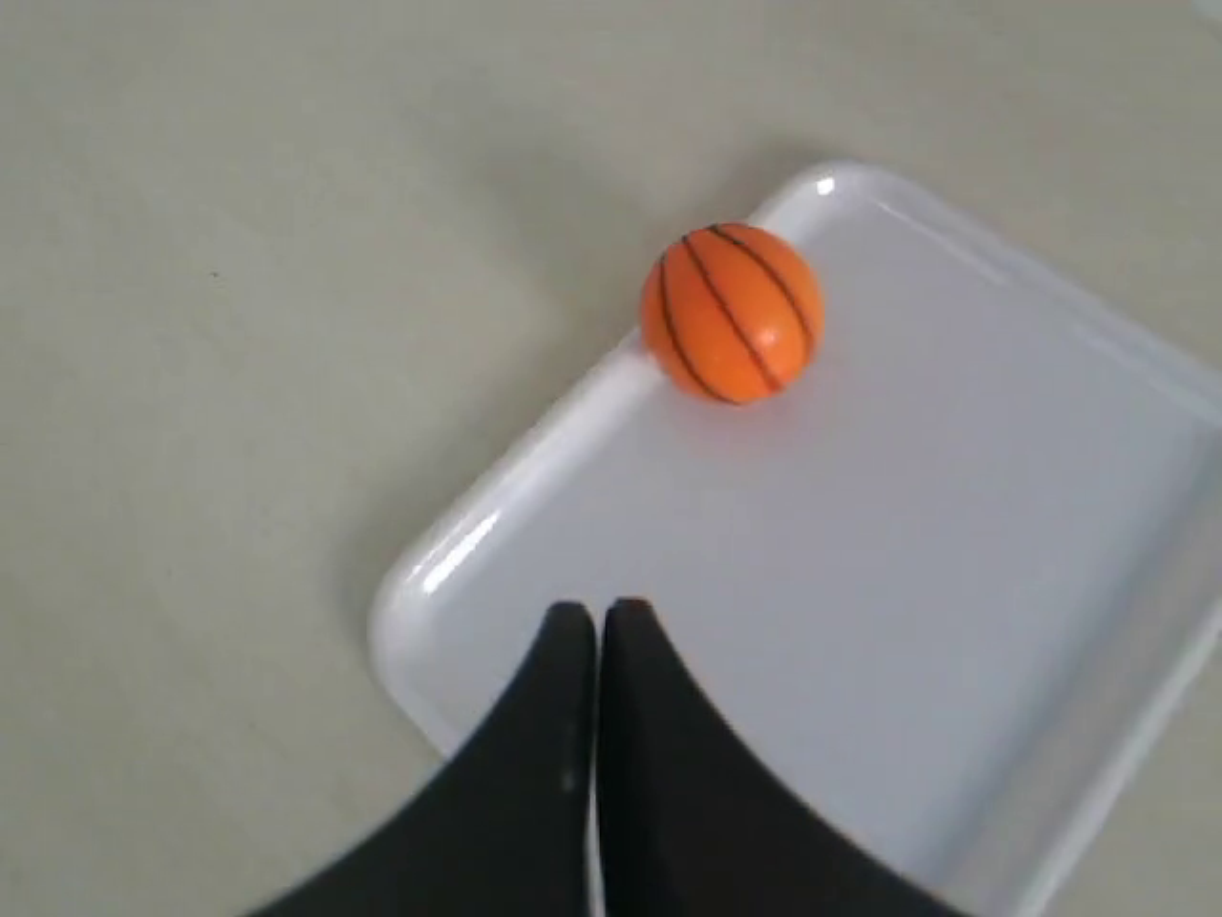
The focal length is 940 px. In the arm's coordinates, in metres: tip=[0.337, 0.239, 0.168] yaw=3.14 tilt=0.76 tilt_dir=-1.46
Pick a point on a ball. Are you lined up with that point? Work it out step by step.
Ball: pixel (734, 314)
Where the gripper would land if it went straight down: (656, 751)
Offset right in the picture ≈ 0.027 m
Offset up in the picture ≈ 0.120 m
Picture right, in the arm's axes = (cos(yaw), sin(yaw)) = (cos(3.14), sin(3.14)) = (-1.000, 0.002)
Picture up, in the arm's axes = (-sin(yaw), cos(yaw)) = (-0.002, -1.000)
Move = offset right * picture right + offset up * picture up = 0.027 * (-1.000, 0.002) + 0.120 * (-0.002, -1.000) = (-0.027, -0.120) m
Goal = tip + move = (0.337, 0.239) + (-0.027, -0.120) = (0.310, 0.119) m
Distance to move = sqrt((-0.027)^2 + (-0.120)^2) = 0.123 m
Lined up (within 0.02 m)? 0.123 >= 0.02, so no
